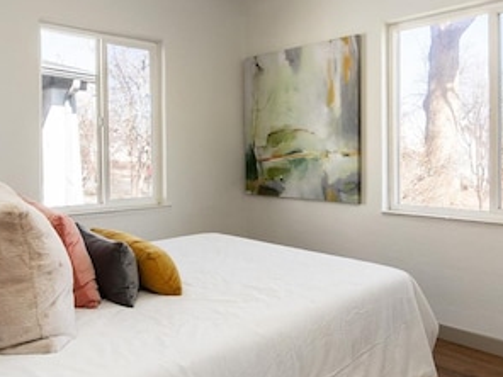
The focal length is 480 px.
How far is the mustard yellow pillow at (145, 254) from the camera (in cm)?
203.5
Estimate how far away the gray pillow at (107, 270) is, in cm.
192.4
